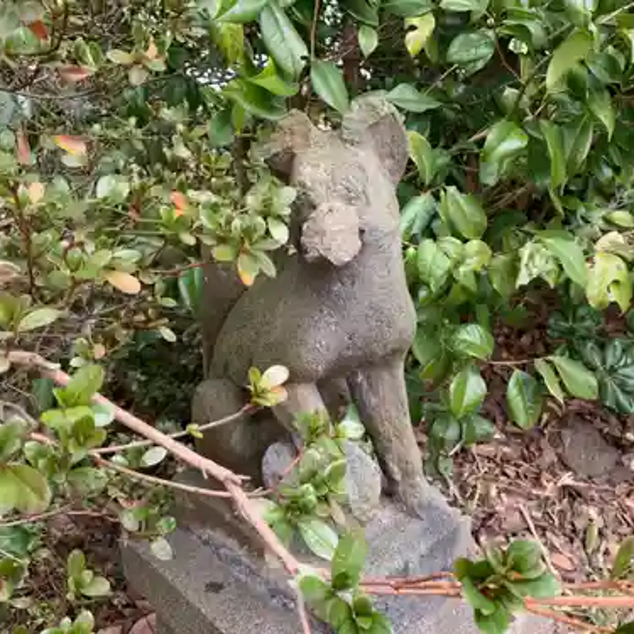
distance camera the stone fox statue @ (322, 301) 1.31 metres.
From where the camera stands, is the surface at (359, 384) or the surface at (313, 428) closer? The surface at (313, 428).
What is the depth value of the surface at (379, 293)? 1.31 metres.
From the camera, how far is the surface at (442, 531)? 1.47 metres.
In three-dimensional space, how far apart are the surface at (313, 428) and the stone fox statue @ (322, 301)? 0.22 metres.
